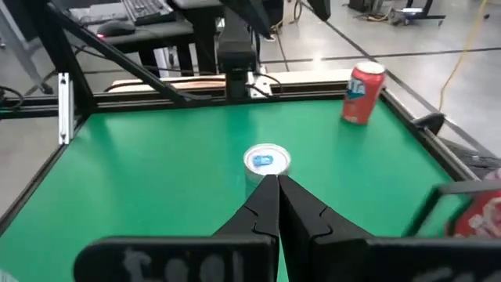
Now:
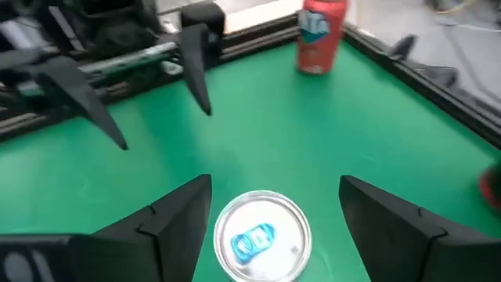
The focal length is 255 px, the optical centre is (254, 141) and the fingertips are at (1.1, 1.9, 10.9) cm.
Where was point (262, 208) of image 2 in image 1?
[270, 151]
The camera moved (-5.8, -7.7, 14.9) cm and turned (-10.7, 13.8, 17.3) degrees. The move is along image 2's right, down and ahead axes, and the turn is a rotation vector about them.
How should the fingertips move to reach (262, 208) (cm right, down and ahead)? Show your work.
Match in image 1: (270, 151)
Lens distortion: small
Corrected for the turn = (270, 151) rotated by (10.7, -13.8, -17.3) degrees = (204, 107)
Shift in y = 107 - 208 = -101 px
Pixels from centre = 107 - 141 = -34 px
Depth = (focal length * move down - pixels from centre * move ahead) / shift = (255 * (-7.7) - (-34) * 14.9) / (-101) = (-1963.5 - (-506.6)) / (-101) = -1456.9 / (-101) = 14.4 cm
Right of the camera = (x - centre x) * depth / focal length = (262 - 254) * 14.4 / 255 = 0.5 cm
Down from the camera = (y - centre y) * depth / focal length = (208 - 141) * 14.4 / 255 = 3.8 cm
From the fingertips = (right, down, depth) - fingertips = (0.5, 3.8, 14.4) - (1.1, 1.9, 10.9) = (-0.6, 1.9, 3.5) cm
Between the fingers? no
